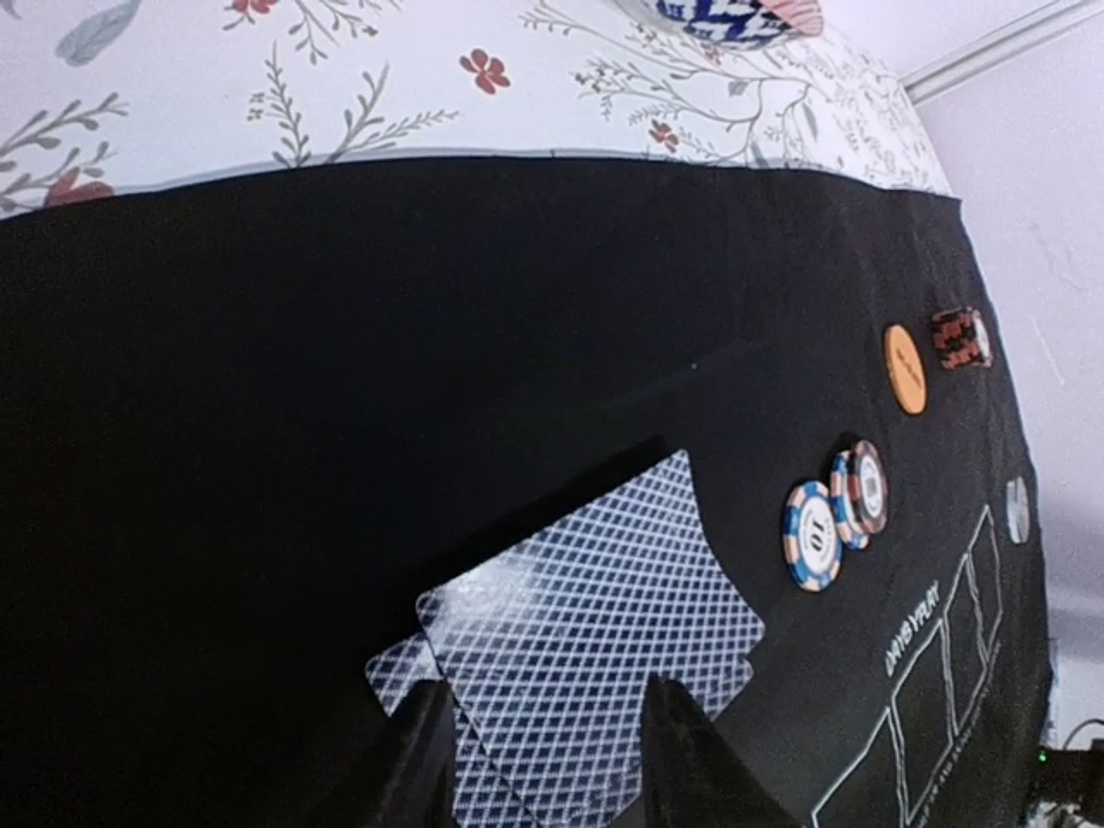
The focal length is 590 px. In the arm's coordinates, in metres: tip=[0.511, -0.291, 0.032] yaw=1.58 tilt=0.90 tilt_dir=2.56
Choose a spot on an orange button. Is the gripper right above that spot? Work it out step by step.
Orange button: at (903, 357)
Spot straight below the gripper: (487, 682)
Offset right in the image ≈ 0.245 m
Offset up in the image ≈ 0.122 m
Image right, in the arm's axes = (cos(yaw), sin(yaw)) = (cos(1.58), sin(1.58)) = (-0.009, 1.000)
Image up, in the arm's axes = (-sin(yaw), cos(yaw)) = (-1.000, -0.009)
Move = offset right × image right + offset up × image up = 0.245 × (-0.009, 1.000) + 0.122 × (-1.000, -0.009) = (-0.124, 0.244) m
Target = tip + move = (0.511, -0.291) + (-0.124, 0.244) = (0.387, -0.047) m
Length of the move = √((-0.124)² + 0.244²) = 0.274 m
Lined up (within 0.02 m)? 0.274 ≥ 0.02, so no
